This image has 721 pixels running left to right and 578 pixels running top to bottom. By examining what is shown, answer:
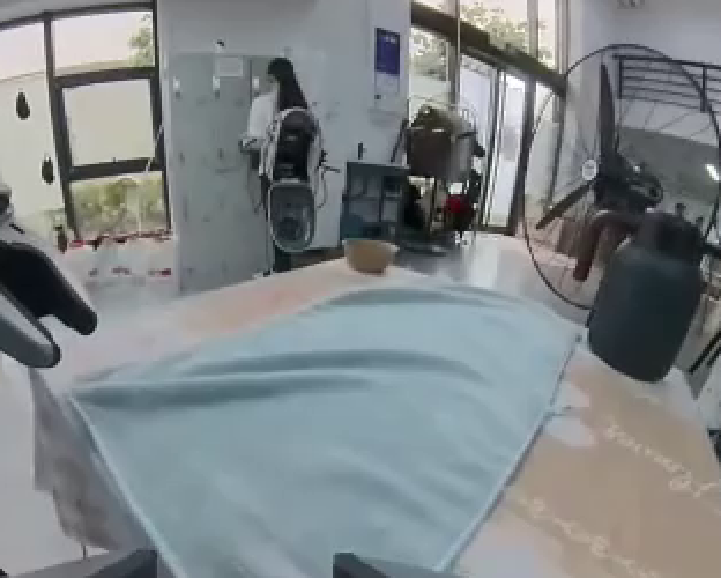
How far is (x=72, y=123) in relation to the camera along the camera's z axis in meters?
2.433

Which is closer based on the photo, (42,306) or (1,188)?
(1,188)

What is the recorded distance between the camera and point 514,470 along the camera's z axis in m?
0.248

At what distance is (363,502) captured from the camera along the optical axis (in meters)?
0.190

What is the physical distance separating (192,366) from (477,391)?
0.906 feet

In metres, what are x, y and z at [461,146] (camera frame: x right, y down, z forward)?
(1.059, -1.461, 3.770)

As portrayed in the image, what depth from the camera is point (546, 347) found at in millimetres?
498

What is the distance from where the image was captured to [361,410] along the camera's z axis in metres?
0.279

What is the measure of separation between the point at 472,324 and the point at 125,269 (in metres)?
2.871

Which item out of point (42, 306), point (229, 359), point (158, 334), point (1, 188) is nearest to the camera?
point (1, 188)

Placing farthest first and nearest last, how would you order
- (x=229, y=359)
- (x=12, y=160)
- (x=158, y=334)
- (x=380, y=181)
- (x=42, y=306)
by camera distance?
(x=380, y=181) → (x=12, y=160) → (x=158, y=334) → (x=229, y=359) → (x=42, y=306)

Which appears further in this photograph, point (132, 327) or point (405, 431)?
point (132, 327)

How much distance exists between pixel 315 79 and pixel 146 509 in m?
3.645

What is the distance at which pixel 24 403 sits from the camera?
42.94 inches

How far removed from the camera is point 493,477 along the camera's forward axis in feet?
0.771

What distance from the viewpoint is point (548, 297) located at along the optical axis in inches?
116.51

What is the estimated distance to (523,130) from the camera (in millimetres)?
5203

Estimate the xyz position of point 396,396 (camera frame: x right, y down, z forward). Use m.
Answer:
(0.034, 0.093, 0.306)

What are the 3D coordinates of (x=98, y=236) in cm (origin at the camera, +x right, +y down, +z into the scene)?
(-234.5, -62.4, 269.2)

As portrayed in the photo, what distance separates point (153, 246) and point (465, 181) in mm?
3421

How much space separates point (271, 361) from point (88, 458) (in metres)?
0.187

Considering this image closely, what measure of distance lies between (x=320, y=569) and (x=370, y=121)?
401.4cm

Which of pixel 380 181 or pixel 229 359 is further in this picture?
pixel 380 181
